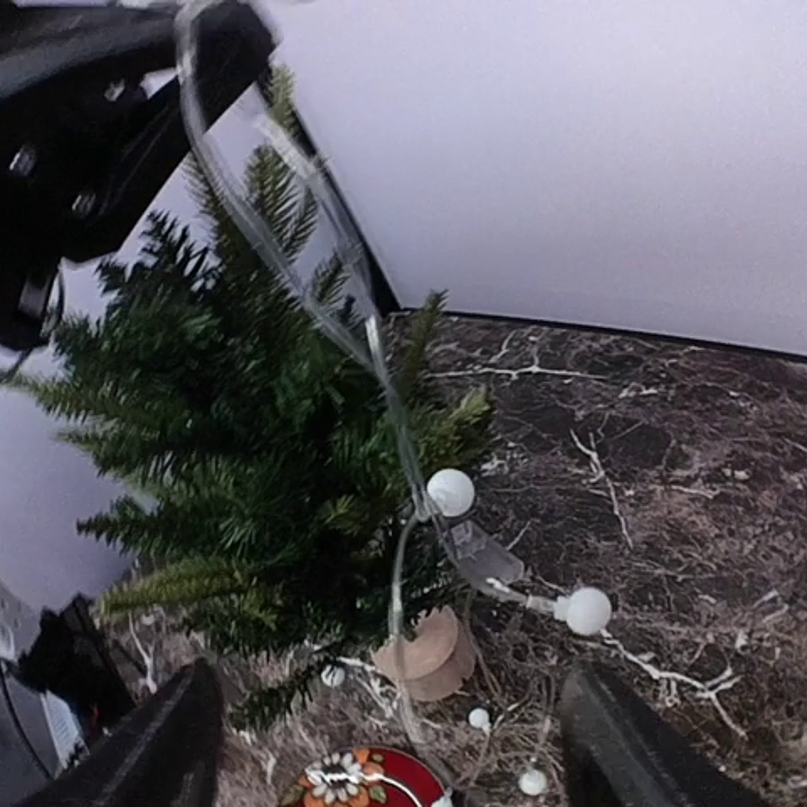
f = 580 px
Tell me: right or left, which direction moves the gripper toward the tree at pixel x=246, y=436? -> left
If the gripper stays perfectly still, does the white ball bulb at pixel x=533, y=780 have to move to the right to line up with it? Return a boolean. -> false
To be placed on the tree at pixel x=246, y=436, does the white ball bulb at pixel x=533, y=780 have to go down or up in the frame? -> up
